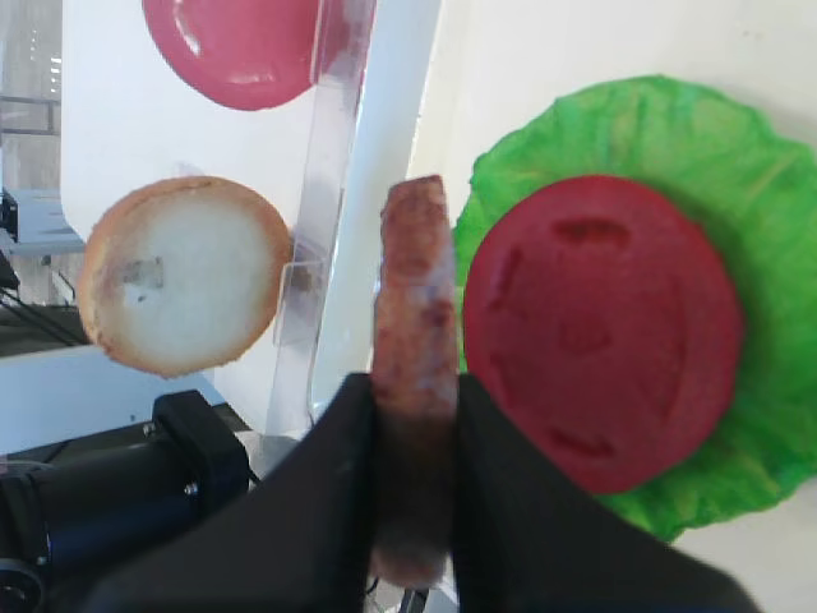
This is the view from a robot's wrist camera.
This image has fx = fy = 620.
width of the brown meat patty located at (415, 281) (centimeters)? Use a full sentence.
To fit around the brown meat patty located at (415, 281), the fingers should spread 1.4 cm.
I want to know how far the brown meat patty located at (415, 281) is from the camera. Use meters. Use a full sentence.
The z-distance from the camera to the brown meat patty located at (415, 281) is 0.105 m.
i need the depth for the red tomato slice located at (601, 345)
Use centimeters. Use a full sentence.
The range from the camera to the red tomato slice located at (601, 345) is 16.2 cm.
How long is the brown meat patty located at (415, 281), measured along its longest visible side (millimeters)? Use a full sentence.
The actual length of the brown meat patty located at (415, 281) is close to 78 mm.
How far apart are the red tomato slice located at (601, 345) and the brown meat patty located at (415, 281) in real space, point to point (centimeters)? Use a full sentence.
Taking depth into account, the red tomato slice located at (601, 345) and the brown meat patty located at (415, 281) are 7.7 cm apart.
